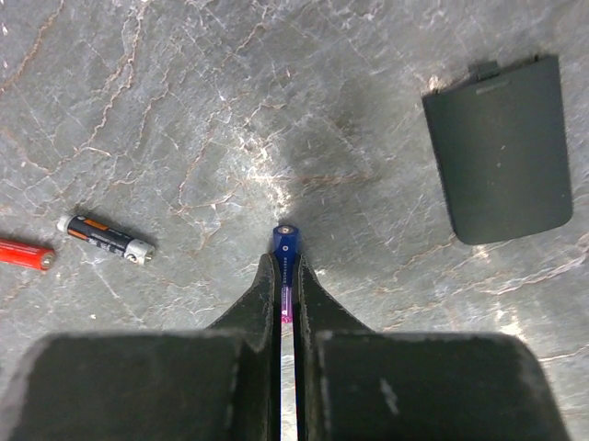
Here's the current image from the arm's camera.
The straight-line distance between the spot at x=175, y=63 and the black battery cover seen at x=500, y=149 is 12 cm.
The black battery cover seen at x=500, y=149 sits 12 cm from the camera.
A string stretched from the spot at x=68, y=97 to the spot at x=238, y=192 would measure 8 cm.
The distance separating the spot at x=554, y=273 and the spot at x=248, y=55 is roughly 14 cm.
The depth of the spot at x=175, y=63 is 13 cm.
